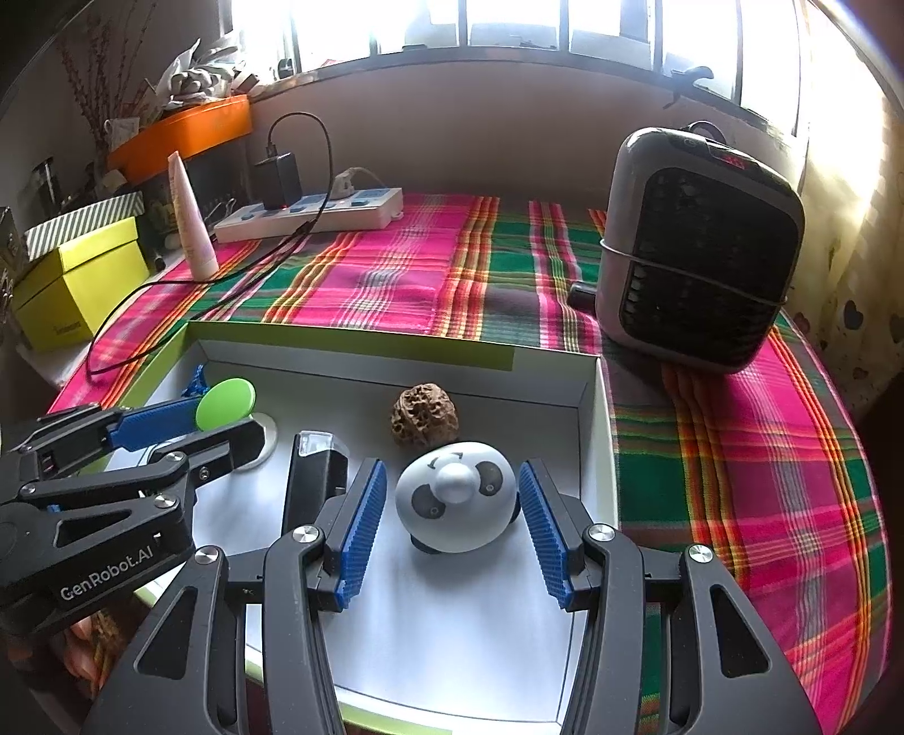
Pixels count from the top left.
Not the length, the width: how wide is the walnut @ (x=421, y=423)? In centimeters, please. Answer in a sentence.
The real-world width of the walnut @ (x=421, y=423) is close to 2.8 centimeters.
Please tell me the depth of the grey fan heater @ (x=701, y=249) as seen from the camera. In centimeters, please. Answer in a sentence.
The camera is separated from the grey fan heater @ (x=701, y=249) by 12.7 centimeters.
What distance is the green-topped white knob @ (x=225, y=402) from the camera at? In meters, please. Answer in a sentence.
In camera coordinates, the green-topped white knob @ (x=225, y=402) has a depth of 0.134 meters.
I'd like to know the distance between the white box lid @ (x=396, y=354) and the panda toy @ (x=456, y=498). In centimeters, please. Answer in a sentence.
Between the white box lid @ (x=396, y=354) and the panda toy @ (x=456, y=498), the distance is 7.5 centimeters.
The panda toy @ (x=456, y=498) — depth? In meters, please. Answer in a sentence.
The camera is separated from the panda toy @ (x=456, y=498) by 0.115 meters.
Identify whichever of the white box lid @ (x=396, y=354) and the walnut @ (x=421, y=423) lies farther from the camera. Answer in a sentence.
Of the white box lid @ (x=396, y=354) and the walnut @ (x=421, y=423), the one farther from the camera is the white box lid.
